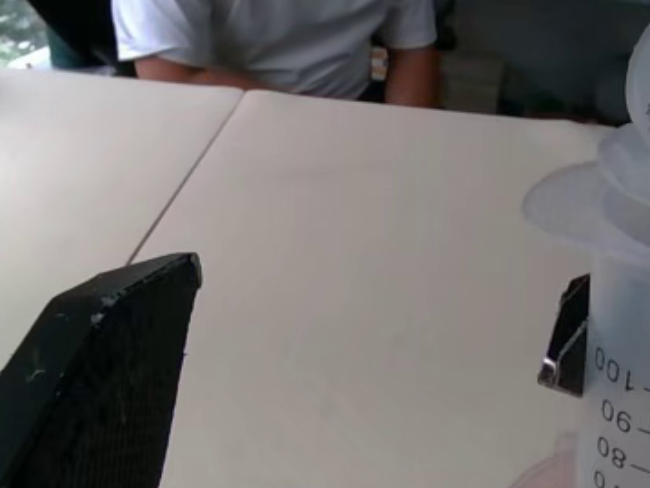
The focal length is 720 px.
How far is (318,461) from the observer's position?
0.355m

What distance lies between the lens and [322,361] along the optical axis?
0.416 metres

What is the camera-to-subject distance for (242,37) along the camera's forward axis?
1.011m

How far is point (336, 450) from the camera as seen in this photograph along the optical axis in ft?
1.184

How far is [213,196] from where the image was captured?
57.3 centimetres

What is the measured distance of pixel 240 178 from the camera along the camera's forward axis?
59.9 cm

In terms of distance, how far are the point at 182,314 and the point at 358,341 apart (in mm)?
338

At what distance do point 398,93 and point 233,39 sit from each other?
0.291 meters

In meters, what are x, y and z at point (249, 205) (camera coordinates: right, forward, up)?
(-0.058, 0.563, 0.030)

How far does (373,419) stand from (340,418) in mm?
17

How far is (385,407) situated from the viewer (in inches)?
15.17

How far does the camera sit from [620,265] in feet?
0.424

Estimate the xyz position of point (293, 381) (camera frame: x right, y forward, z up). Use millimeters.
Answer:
(-17, 402, -76)

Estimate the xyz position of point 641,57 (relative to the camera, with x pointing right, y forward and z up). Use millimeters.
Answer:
(56, 122, 33)

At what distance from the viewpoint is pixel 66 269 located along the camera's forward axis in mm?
491

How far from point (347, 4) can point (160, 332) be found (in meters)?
1.008

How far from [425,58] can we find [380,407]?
854 mm
